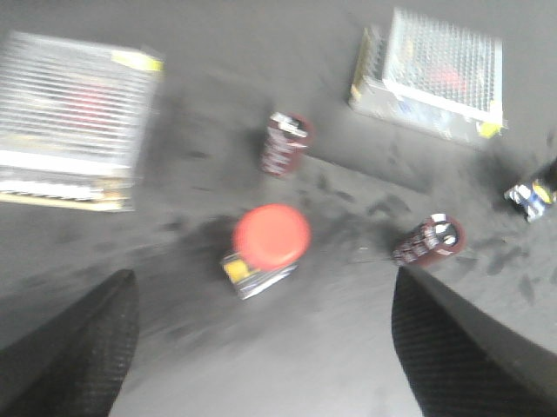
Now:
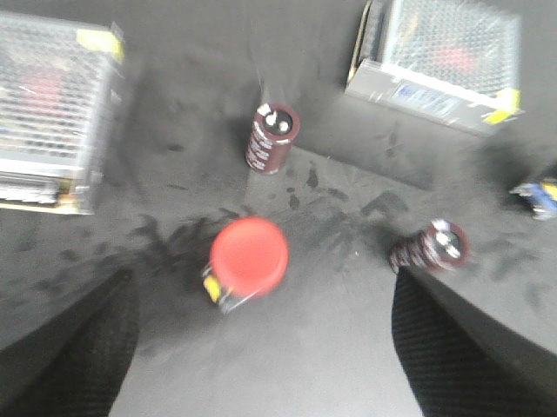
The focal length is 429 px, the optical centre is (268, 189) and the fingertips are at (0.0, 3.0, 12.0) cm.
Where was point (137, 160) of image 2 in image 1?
[165, 165]
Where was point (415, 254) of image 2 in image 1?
[416, 244]
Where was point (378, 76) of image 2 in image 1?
[381, 94]
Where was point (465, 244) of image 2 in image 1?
[461, 234]
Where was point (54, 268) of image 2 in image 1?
[94, 257]
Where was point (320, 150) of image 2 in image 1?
[329, 158]
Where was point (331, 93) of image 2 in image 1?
[337, 109]
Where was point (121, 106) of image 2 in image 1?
[152, 118]
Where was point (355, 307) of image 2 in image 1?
[363, 295]
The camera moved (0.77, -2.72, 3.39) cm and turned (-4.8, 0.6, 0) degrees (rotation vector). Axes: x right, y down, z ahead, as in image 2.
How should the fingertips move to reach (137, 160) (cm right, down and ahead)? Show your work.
Match in image 1: (165, 165)
Lens distortion: small
With the camera's turn undone = (165, 165) rotated by (4.8, -0.6, 0) degrees = (159, 129)
Parallax in y = 129 − 160 = -31 px
Pixels from centre = 129 − 189 = -60 px
Depth = (focal length × move down − pixels from centre × move ahead) / parallax = (429 × (-2.72) − (-60) × 3.39) / (-31) = (-1166.88 − (-203.4)) / (-31) = -963.48 / (-31) = 31.1 cm
Right of the camera = (x − centre x) × depth / focal length = (137 − 268) × 31.1 / 429 = -9.5 cm
Down from the camera = (y − centre y) × depth / focal length = (160 − 189) × 31.1 / 429 = -2.1 cm
Offset = (right, down, depth) − fingertips = (-9.5, -2.1, 31.1) − (0.0, 3.0, 12.0) = (-9.5, -5.1, 19.1) cm
Between the fingers? no
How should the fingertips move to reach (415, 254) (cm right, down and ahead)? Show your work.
Match in image 1: (416, 244)
Lens distortion: small
With the camera's turn undone = (416, 244) rotated by (4.8, -0.6, 0) degrees = (410, 208)
Parallax in y = 208 − 254 = -46 px
Pixels from centre = 208 − 189 = 19 px
Depth = (focal length × move down − pixels from centre × move ahead) / parallax = (429 × (-2.72) − 19 × 3.39) / (-46) = (-1166.88 − 64.41) / (-46) = -1231.29 / (-46) = 26.8 cm
Right of the camera = (x − centre x) × depth / focal length = (415 − 268) × 26.8 / 429 = 9.2 cm
Down from the camera = (y − centre y) × depth / focal length = (254 − 189) × 26.8 / 429 = 4.1 cm
Offset = (right, down, depth) − fingertips = (9.2, 4.1, 26.8) − (0.0, 3.0, 12.0) = (9.2, 1.1, 14.8) cm
Between the fingers? no
